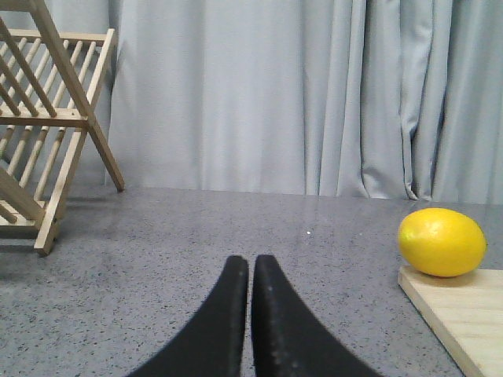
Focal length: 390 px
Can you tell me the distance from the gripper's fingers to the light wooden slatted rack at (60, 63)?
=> 0.415 m
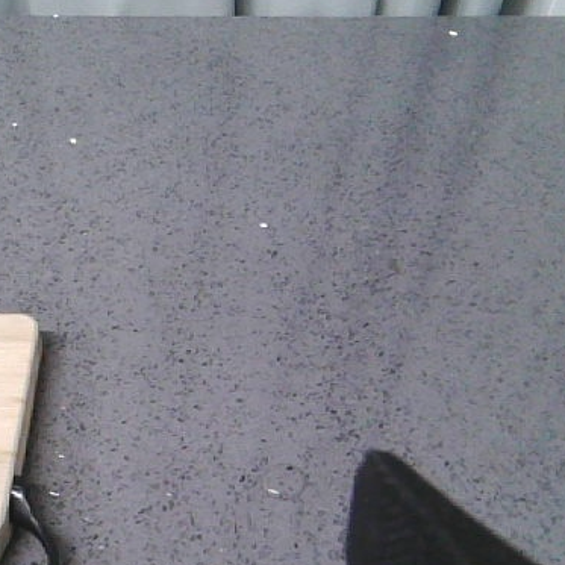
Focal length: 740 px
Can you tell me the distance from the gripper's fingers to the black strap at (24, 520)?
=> 0.175 m
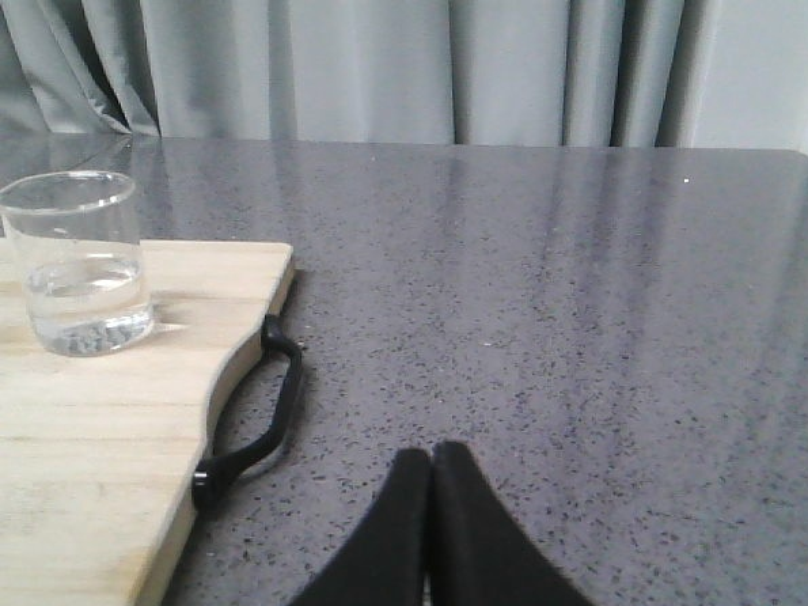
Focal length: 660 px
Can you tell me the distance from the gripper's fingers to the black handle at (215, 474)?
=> 0.111 m
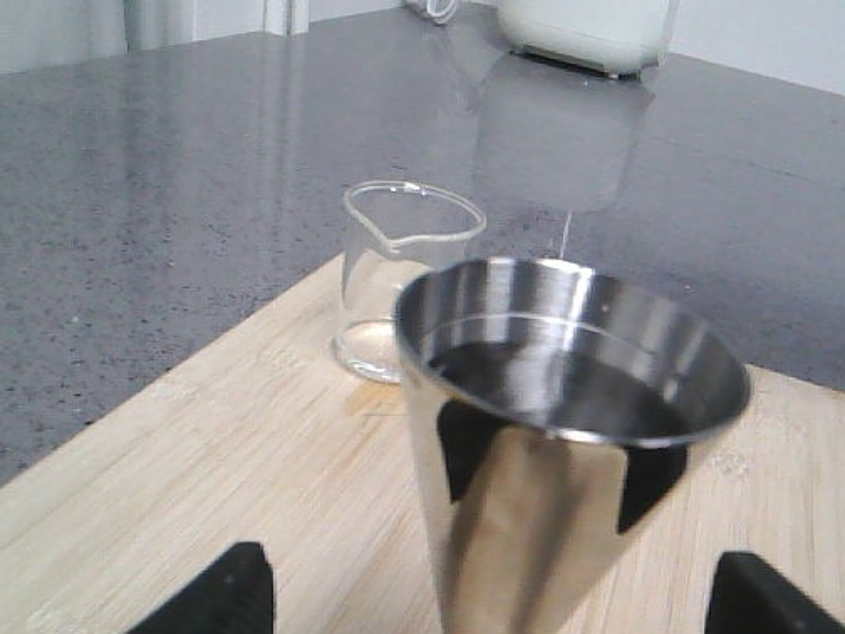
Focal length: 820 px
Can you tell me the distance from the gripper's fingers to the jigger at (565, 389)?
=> 0.032 m
